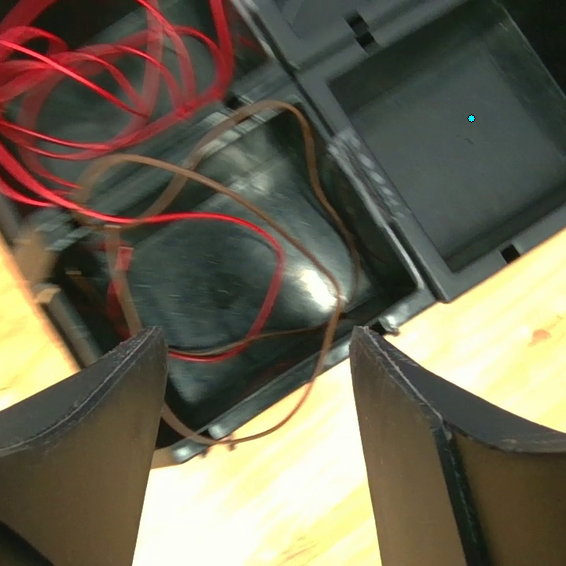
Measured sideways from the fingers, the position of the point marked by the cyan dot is 127 millimetres right.
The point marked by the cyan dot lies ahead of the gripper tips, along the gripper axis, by 184 millimetres.
